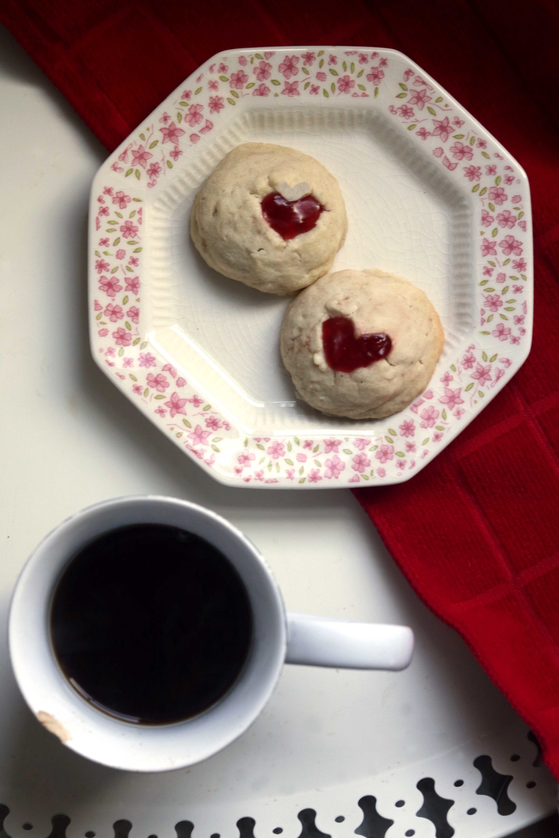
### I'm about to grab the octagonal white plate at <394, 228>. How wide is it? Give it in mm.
174

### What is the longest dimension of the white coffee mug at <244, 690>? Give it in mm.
125

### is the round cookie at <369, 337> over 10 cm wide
No

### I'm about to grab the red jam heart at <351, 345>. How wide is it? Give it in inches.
1.0

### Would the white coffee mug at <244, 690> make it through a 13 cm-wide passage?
Yes

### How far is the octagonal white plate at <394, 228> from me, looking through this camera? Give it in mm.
367

